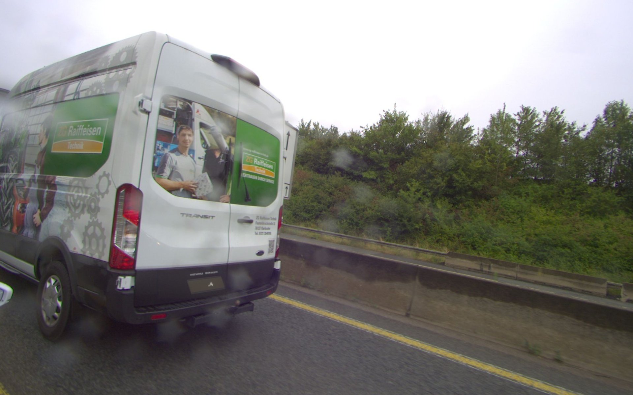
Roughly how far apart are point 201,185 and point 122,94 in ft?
3.03

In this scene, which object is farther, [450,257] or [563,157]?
[563,157]

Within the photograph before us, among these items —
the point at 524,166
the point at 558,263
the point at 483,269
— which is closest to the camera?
the point at 483,269

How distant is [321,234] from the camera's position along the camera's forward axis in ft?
89.6

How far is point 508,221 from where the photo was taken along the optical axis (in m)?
26.2

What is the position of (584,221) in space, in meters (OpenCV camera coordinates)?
(19.91, 1.08, 24.30)

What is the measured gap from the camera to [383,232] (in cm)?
2849

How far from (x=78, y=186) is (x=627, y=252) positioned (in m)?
28.5

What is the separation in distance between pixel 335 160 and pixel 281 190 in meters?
32.4

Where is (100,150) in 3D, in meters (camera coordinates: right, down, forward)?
(-1.79, -0.44, 2.67)

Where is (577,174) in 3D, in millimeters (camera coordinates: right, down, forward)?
(21910, -2574, 27440)

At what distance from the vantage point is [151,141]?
2.45 meters

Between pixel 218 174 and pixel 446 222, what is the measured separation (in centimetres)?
2755

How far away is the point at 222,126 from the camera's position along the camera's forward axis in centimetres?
293

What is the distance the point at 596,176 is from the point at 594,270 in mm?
12278

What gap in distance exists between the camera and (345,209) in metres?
30.1

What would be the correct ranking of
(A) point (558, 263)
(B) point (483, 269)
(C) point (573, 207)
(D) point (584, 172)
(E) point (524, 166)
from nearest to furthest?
1. (B) point (483, 269)
2. (A) point (558, 263)
3. (C) point (573, 207)
4. (D) point (584, 172)
5. (E) point (524, 166)

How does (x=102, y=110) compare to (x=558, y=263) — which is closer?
(x=102, y=110)

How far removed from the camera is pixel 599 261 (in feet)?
68.4

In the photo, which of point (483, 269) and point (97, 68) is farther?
point (483, 269)

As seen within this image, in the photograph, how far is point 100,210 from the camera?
2.58 metres

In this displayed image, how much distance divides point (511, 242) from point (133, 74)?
26.2m

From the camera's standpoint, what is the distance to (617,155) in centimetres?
2607
